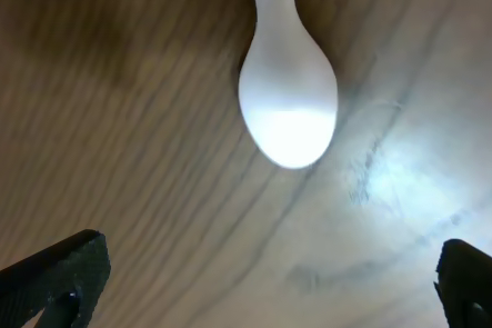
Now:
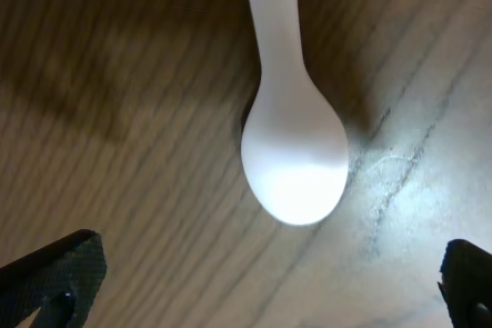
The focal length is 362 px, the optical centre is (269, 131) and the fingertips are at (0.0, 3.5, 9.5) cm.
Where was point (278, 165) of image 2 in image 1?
[273, 108]
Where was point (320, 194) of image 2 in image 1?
[312, 138]
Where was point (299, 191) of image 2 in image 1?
[292, 133]
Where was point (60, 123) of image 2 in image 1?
[71, 72]
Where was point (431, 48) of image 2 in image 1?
out of view
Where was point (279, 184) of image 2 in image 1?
[274, 128]
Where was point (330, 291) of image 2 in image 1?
[323, 234]
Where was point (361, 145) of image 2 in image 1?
[350, 89]
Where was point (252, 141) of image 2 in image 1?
[249, 87]
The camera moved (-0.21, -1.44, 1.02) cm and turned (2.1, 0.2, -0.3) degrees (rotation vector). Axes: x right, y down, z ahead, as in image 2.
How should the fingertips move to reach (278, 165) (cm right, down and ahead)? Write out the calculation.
In image 1: (273, 108)
Lens distortion: small
Corrected for the turn = (273, 108) rotated by (-2.1, -0.2, 0.3) degrees = (272, 121)
Disparity in y = 121 - 165 = -44 px
Pixels from centre = 121 - 131 = -10 px
Depth = (focal length · move down - pixels from centre · move ahead) / disparity = (362 · (-1.44) - (-10) · 1.02) / (-44) = (-521.28 - (-10.2)) / (-44) = -511.08 / (-44) = 11.6 cm
Right of the camera = (x - centre x) · depth / focal length = (278 - 269) · 11.6 / 362 = 0.3 cm
Down from the camera = (y - centre y) · depth / focal length = (165 - 131) · 11.6 / 362 = 1.1 cm
Offset = (right, down, depth) - fingertips = (0.3, 1.1, 11.6) - (0.0, 3.5, 9.5) = (0.3, -2.4, 2.1) cm
Between the fingers? no
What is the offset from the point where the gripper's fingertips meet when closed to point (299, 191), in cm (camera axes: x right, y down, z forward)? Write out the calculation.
In image 1: (292, 133)
Lens distortion: small
Corrected for the turn = (292, 133) rotated by (-2.1, -0.2, 0.3) degrees = (291, 146)
Disparity in y = 146 - 191 = -45 px
Pixels from centre = 146 - 131 = 15 px
Depth = (focal length · move down - pixels from centre · move ahead) / disparity = (362 · (-1.44) - 15 · 1.02) / (-45) = (-521.28 - 15.3) / (-45) = -536.58 / (-45) = 11.9 cm
Right of the camera = (x - centre x) · depth / focal length = (299 - 269) · 11.9 / 362 = 1.0 cm
Down from the camera = (y - centre y) · depth / focal length = (191 - 131) · 11.9 / 362 = 2.0 cm
Offset = (right, down, depth) - fingertips = (1.0, 2.0, 11.9) - (0.0, 3.5, 9.5) = (1.0, -1.5, 2.4) cm
Between the fingers? no
